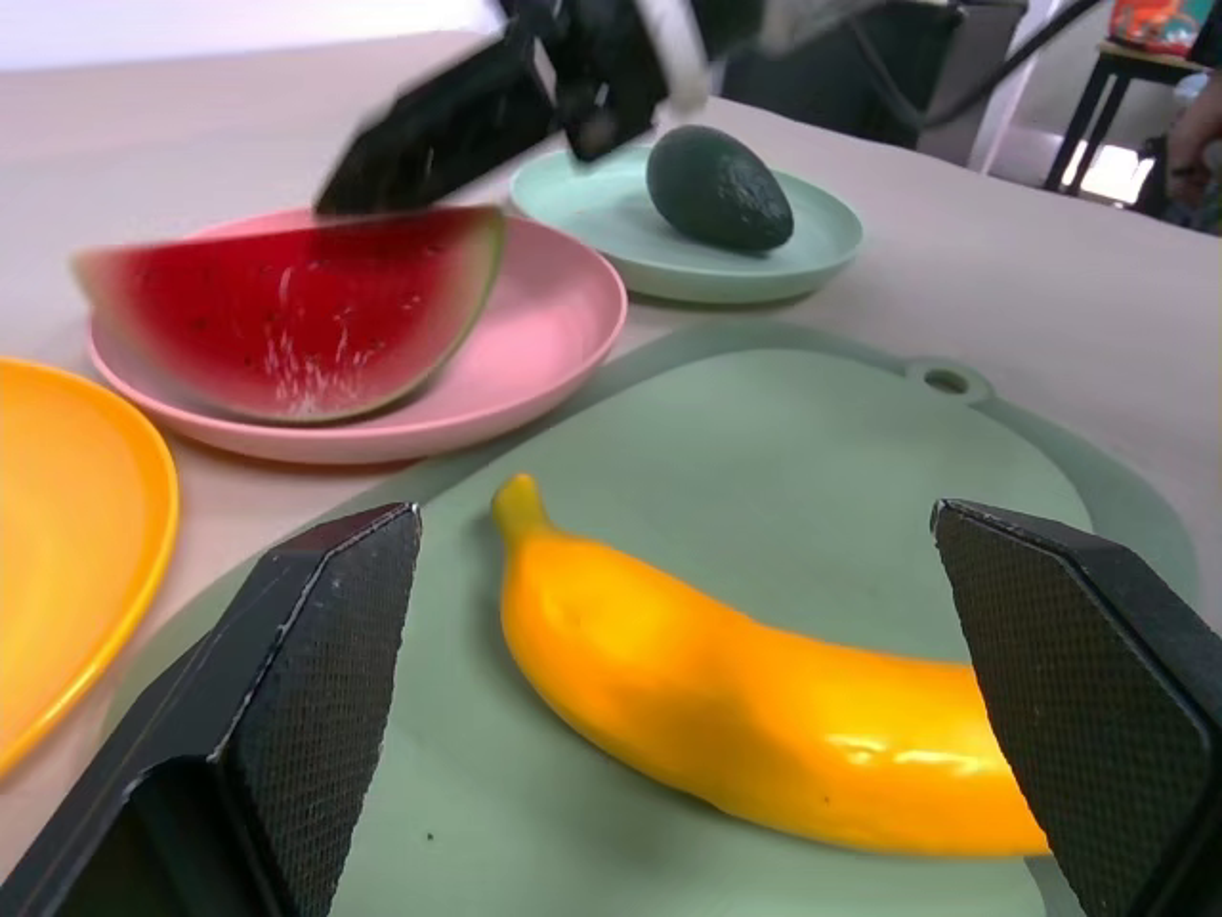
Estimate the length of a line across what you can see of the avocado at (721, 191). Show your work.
Actual size ≈ 5.7 cm
Opposite edges: (679, 234), (756, 157)
Size in the image = √((756 − 679)² + (234 − 157)²) = 109 px
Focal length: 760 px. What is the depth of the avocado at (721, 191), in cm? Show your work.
Distance from the camera = focal length × actual size ÷ size in the image = 760 × 5.7 ÷ 109 = 39.7 cm
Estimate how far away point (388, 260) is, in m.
0.242
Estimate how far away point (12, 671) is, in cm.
17.0
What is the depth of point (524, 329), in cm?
31.8
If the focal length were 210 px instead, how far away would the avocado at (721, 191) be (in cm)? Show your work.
Distance from the camera = focal length × actual size ÷ size in the image = 210 × 5.7 ÷ 109 = 11.0 cm
